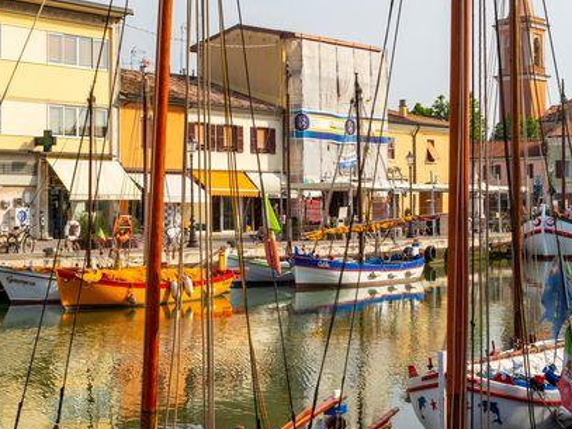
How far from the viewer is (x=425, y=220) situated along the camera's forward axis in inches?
2677

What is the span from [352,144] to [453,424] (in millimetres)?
57906

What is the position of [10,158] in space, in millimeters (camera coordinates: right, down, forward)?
(-11815, -2435, 46897)

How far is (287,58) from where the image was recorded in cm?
6556

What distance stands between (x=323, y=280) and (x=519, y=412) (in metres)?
27.3

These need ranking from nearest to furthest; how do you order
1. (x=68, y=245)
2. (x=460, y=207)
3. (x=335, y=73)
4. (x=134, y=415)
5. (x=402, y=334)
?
(x=460, y=207) < (x=134, y=415) < (x=402, y=334) < (x=68, y=245) < (x=335, y=73)

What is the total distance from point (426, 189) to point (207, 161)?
6292cm

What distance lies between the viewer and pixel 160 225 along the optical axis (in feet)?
31.7

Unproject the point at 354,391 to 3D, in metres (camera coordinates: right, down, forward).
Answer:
(1.48, 3.82, 23.86)

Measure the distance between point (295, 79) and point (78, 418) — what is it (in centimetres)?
4673

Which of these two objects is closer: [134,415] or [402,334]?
[134,415]

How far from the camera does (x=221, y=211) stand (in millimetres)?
51892

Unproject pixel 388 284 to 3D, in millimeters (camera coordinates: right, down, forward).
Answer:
(4355, 3031, 47838)

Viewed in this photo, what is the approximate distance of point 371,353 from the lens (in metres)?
29.7

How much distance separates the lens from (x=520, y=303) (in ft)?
61.8

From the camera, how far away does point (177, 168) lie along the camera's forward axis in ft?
158

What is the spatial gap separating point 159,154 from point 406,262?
132 ft

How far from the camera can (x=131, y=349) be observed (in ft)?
93.5

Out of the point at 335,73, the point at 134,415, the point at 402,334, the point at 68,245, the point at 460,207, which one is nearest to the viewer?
the point at 460,207

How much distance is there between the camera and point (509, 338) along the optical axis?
28.5 meters

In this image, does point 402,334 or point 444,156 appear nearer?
point 402,334

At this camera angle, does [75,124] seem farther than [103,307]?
Yes

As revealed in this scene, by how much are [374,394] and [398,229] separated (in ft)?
141
